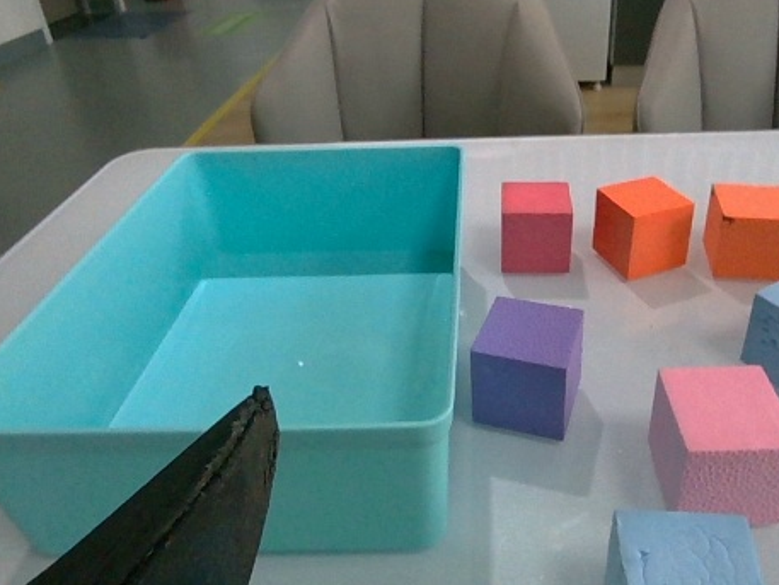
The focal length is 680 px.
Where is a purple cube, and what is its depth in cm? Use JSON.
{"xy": [529, 345], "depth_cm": 40.4}
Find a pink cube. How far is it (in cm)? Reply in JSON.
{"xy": [536, 208], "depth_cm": 55.9}
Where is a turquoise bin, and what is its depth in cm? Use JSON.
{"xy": [290, 272], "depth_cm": 59.6}
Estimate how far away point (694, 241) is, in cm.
63.1
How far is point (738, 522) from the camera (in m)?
0.297
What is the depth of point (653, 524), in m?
0.297
